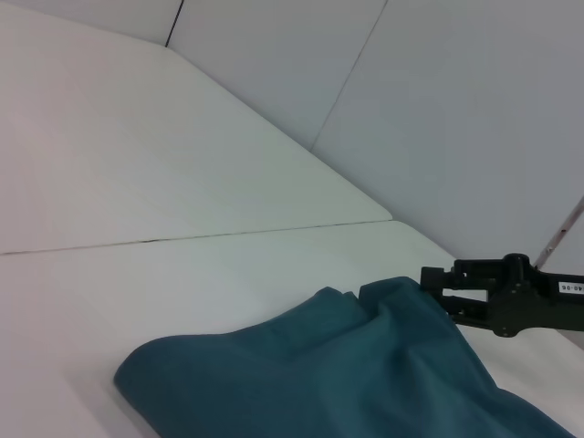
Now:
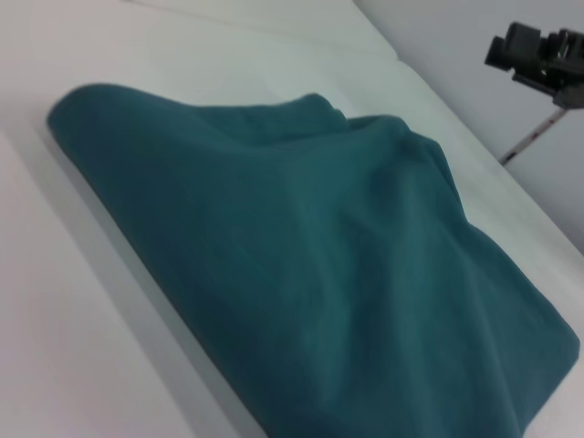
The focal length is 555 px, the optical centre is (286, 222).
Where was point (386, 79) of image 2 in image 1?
[386, 243]
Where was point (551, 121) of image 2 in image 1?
[547, 252]
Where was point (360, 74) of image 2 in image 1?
[362, 245]
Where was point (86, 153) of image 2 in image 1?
[149, 403]
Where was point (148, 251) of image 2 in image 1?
out of view
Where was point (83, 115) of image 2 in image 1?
[144, 370]
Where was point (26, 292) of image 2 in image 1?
out of view
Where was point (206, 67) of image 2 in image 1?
[230, 283]
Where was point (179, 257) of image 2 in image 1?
out of view
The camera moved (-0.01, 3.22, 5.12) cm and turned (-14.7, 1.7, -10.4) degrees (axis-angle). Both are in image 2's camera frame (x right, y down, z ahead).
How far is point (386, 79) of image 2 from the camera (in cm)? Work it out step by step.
Same point in image 1: (386, 243)
Lens distortion: small
Without the rotation = (386, 243) rotated by (14.7, -1.7, 10.4) degrees = (378, 116)
Parallax in y = 116 − 79 = 37 px
Pixels from centre = 116 − 222 = -106 px
Depth = (focal length × move down − pixels from centre × move ahead) / parallax = (555 × 3.22 − (-106) × 5.12) / 37 = (1787.1 − (-542.72)) / 37 = 2329.82 / 37 = 63.0 cm
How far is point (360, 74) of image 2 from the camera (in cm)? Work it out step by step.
Same point in image 1: (362, 245)
Lens distortion: small
Without the rotation = (362, 245) rotated by (14.7, -1.7, 10.4) degrees = (354, 114)
Parallax in y = 114 − 74 = 40 px
Pixels from centre = 114 − 222 = -108 px
Depth = (focal length × move down − pixels from centre × move ahead) / parallax = (555 × 3.22 − (-108) × 5.12) / 40 = (1787.1 − (-552.96)) / 40 = 2340.06 / 40 = 58.5 cm
